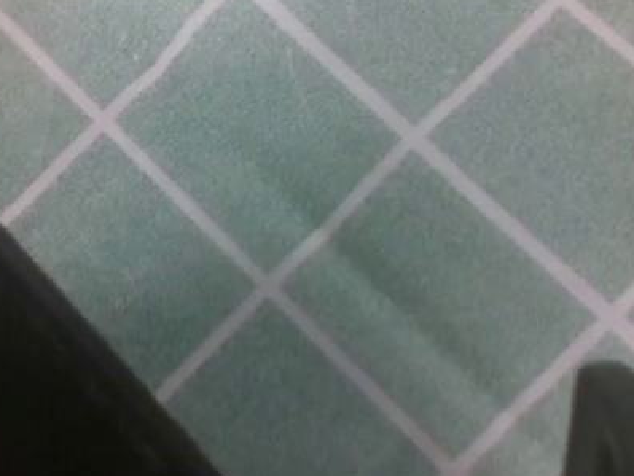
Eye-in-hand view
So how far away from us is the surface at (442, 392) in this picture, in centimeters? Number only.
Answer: 17.5
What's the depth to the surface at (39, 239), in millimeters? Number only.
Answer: 188
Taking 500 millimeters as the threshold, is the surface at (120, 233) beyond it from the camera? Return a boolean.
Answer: False
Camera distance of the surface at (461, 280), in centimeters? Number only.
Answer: 17.8
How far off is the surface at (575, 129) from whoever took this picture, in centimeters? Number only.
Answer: 18.2
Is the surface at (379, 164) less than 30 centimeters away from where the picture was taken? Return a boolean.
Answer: True
